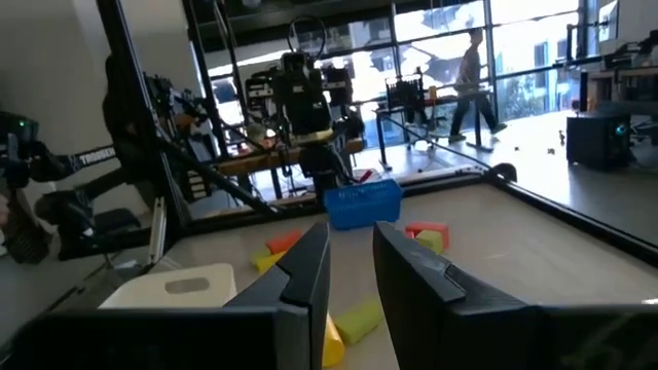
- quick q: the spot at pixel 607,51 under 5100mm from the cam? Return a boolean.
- true
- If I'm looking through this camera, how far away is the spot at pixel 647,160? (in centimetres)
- That's 274.9cm.
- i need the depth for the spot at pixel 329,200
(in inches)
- 26.1in.
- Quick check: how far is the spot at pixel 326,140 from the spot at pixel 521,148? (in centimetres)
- roughly 402.8cm
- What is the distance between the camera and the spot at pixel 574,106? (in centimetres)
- Looks like 349.9cm.
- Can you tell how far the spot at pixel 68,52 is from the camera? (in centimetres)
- 297.6cm, roughly.
